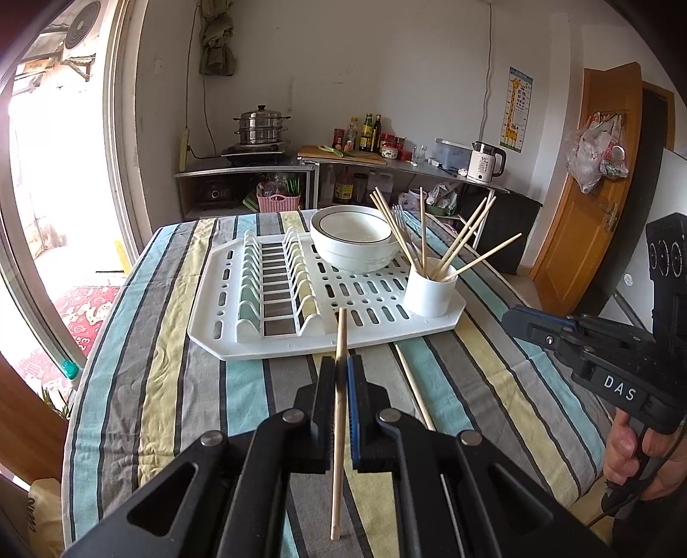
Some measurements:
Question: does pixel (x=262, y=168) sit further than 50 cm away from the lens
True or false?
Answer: True.

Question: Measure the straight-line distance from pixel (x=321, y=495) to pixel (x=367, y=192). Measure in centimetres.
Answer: It's about 162.1 cm.

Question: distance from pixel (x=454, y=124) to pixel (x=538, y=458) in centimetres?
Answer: My estimate is 185.8 cm.

